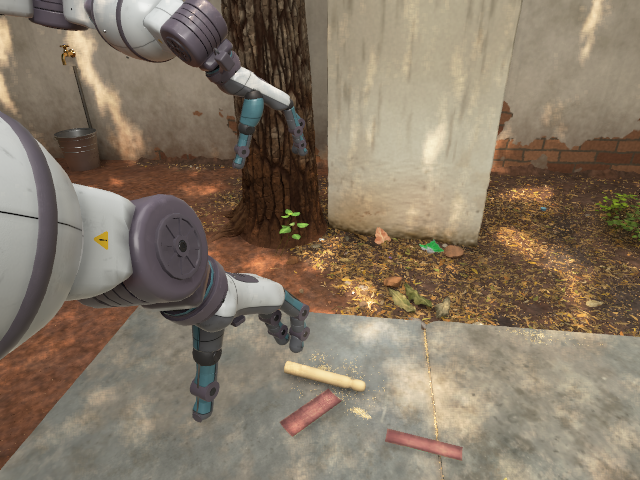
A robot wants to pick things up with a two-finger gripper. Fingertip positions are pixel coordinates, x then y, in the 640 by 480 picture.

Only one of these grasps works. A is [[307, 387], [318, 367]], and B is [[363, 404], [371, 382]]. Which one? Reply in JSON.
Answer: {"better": "A", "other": "slips"}

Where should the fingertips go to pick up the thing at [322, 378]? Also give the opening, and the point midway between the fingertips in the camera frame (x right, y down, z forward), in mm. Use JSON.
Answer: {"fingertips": [[317, 364], [326, 396]], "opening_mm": 71, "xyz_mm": [3, 231, 701]}

